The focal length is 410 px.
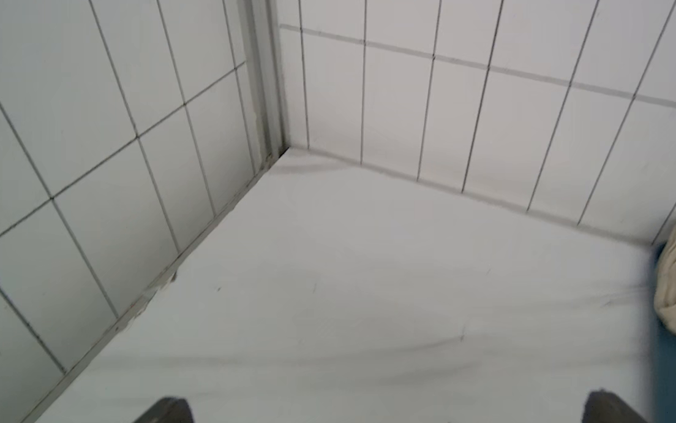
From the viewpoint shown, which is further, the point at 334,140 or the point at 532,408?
the point at 334,140

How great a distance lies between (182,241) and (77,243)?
0.393ft

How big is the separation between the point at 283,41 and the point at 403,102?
162 millimetres

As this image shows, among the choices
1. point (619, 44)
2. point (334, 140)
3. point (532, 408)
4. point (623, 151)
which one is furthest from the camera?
point (334, 140)

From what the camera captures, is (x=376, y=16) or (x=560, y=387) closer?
(x=560, y=387)

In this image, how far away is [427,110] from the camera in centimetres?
46.1

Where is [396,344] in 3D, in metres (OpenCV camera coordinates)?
(0.049, 0.098, 0.337)

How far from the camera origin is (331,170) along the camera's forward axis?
48.5cm

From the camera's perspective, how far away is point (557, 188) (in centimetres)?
44.7

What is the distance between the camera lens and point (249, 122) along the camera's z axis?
0.534m

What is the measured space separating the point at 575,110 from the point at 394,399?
310 mm

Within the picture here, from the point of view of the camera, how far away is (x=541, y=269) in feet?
1.269

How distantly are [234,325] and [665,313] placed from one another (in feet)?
1.176

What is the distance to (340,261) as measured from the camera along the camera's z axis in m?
0.396

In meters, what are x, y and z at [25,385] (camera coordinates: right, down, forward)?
(-0.247, 0.127, 0.359)

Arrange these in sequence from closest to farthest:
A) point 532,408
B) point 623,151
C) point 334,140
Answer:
point 532,408 < point 623,151 < point 334,140

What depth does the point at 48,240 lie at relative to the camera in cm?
34.1

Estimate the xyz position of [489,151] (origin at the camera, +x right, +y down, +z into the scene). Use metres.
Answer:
(0.176, -0.065, 0.458)

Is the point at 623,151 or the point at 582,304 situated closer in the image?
the point at 582,304

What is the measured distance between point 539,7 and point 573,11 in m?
0.030

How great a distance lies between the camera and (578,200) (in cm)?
44.5

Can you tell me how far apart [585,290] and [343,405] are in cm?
23.9

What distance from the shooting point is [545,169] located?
441mm
